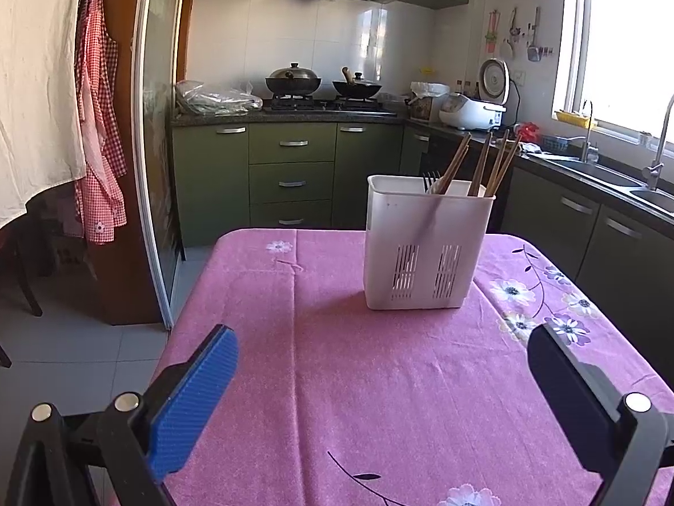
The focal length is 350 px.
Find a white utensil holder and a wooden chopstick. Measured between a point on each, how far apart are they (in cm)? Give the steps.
White utensil holder: at (425, 239), depth: about 39.4 cm
Wooden chopstick: at (478, 172), depth: about 42.0 cm
Difference across the image: about 10.9 cm
Depth difference = 42.0 - 39.4 = 2.6 cm
Total distance = sqrt(difference across the image^2 + depth difference^2) = sqrt(10.9^2 + 2.6^2) = 11.2 cm
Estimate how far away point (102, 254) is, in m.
1.022
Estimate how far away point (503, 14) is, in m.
1.753
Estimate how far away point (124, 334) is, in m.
1.147
